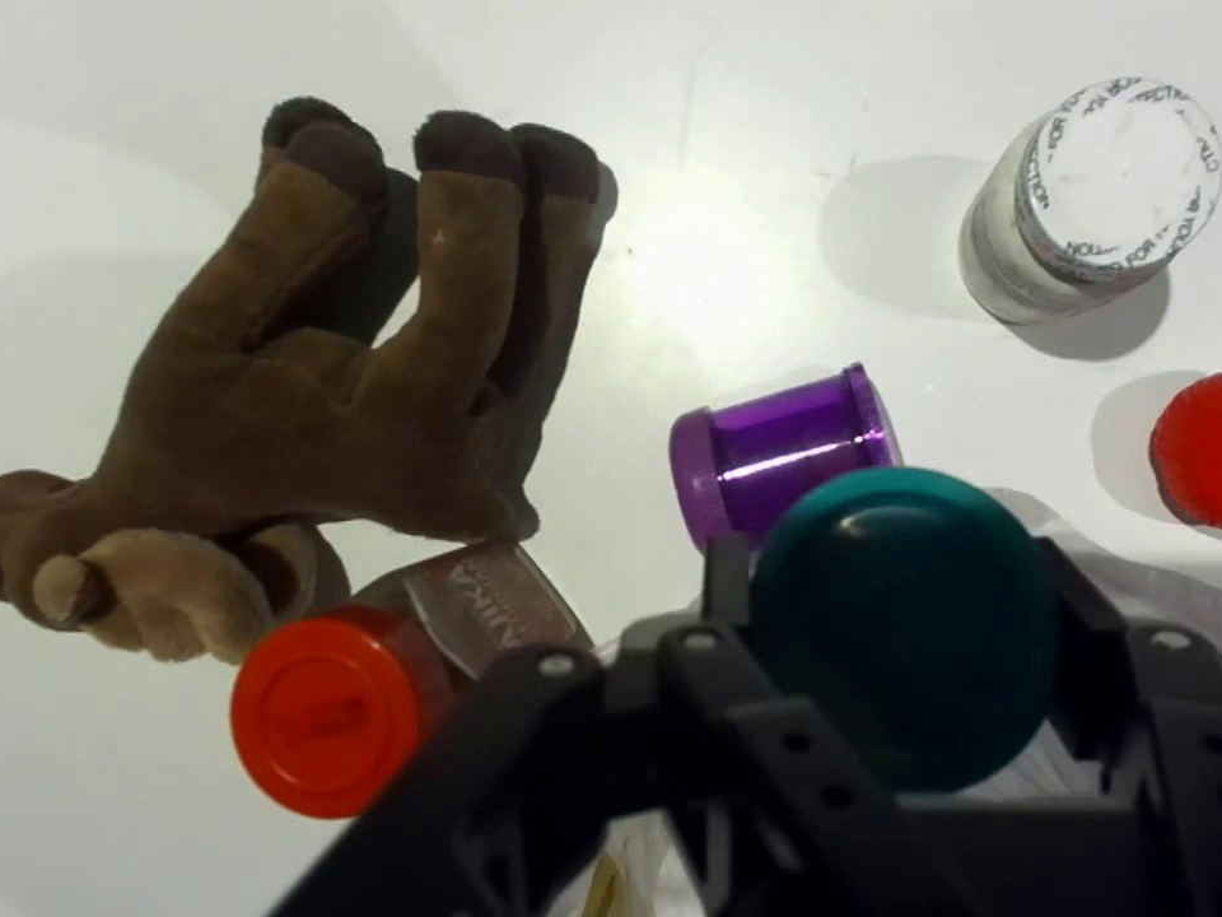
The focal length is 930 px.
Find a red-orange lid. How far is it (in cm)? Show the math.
Position in the image: (343, 689)
Opposite edges: (263, 788), (401, 618)
Size in the image = sqrt((401 - 263)^2 + (788 - 618)^2) = 219 px
Real size: about 4.5 cm
Distance from the camera = focal length * real size / size in the image = 930 * 4.5 / 219 = 19.1 cm
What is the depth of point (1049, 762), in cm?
23.4
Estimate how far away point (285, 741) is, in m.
0.198
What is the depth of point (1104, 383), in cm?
27.9
